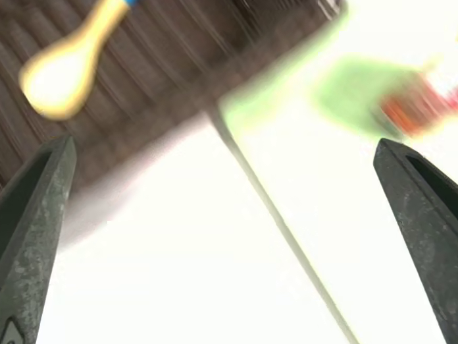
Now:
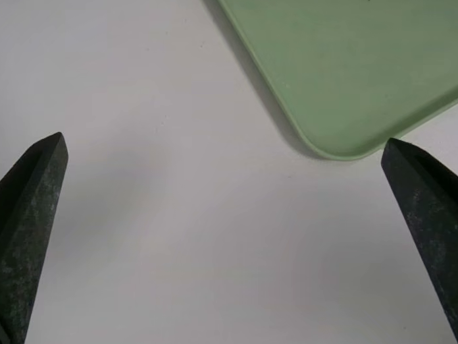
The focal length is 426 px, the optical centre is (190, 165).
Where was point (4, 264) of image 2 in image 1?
on the gripper
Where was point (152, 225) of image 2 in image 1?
out of view
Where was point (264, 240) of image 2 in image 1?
out of view
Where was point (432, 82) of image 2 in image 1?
out of view
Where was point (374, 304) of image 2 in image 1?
out of view
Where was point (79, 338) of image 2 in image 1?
out of view
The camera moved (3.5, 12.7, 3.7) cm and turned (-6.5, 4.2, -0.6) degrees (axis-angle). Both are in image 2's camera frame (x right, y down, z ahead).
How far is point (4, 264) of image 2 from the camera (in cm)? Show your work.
In image 1: it moves with the camera, so can't triangulate
Depth ≈ 8.0 cm
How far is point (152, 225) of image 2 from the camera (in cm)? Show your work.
In image 1: out of view, so can't triangulate
Depth ≈ 28.6 cm
